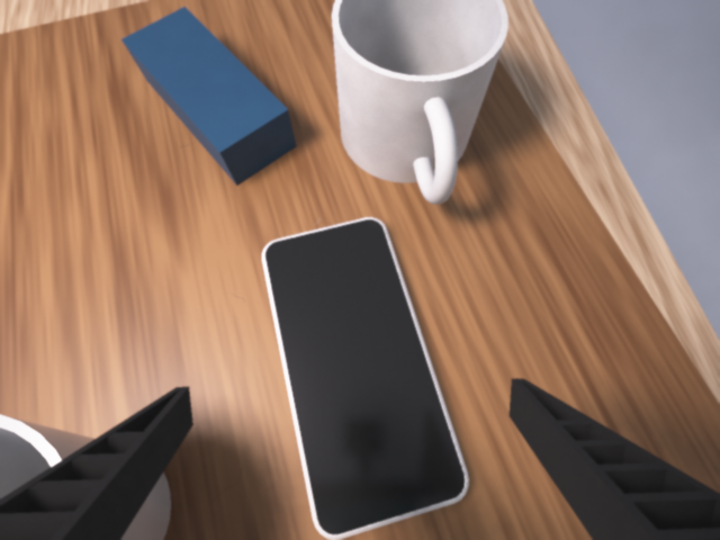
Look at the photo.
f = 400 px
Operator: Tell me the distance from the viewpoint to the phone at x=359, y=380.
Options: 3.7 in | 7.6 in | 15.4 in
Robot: 7.6 in
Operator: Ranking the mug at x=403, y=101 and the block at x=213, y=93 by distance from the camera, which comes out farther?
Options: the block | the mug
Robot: the block
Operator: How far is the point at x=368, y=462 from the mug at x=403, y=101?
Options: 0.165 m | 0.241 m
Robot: 0.165 m
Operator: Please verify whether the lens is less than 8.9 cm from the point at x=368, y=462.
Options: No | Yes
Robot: No
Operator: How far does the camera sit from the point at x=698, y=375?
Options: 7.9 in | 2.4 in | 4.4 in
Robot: 7.9 in
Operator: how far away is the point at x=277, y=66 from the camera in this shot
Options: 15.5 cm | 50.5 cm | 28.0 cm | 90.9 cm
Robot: 28.0 cm
